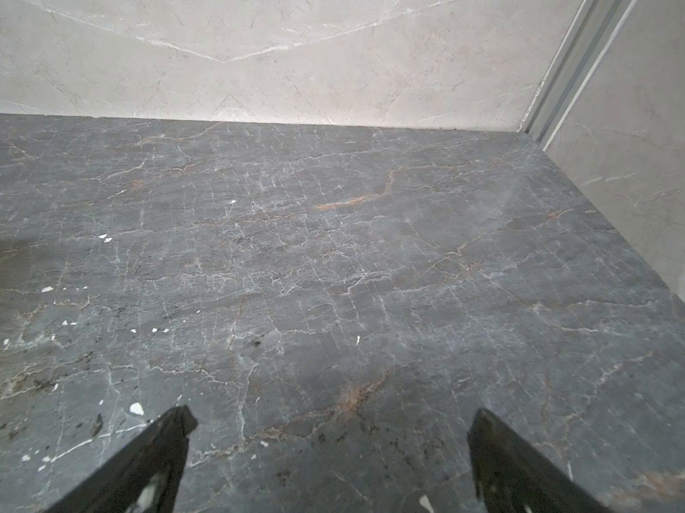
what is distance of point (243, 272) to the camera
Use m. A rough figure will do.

It's roughly 0.22 m from the lens.

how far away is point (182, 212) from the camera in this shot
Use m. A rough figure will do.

Depth: 0.26 m.

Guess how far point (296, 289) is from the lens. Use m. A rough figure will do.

Estimated at 0.22 m.

